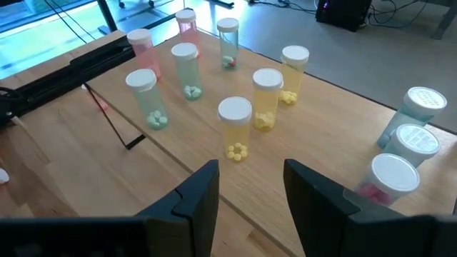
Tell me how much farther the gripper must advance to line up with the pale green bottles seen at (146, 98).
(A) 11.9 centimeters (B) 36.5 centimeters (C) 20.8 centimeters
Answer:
(A)
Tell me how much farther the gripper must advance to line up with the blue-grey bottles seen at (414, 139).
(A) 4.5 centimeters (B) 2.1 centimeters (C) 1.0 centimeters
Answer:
(A)
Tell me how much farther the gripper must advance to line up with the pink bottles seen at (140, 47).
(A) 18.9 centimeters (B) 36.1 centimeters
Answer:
(A)
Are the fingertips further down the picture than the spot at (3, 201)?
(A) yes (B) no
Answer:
(B)
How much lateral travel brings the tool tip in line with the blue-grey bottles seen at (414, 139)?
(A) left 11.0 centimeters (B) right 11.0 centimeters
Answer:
(B)
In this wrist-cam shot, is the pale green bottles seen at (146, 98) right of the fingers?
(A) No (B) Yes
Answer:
(A)
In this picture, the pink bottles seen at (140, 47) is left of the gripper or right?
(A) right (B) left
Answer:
(B)
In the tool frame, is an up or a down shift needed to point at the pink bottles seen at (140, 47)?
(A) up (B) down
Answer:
(A)
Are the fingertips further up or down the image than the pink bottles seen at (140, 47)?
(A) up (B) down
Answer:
(B)
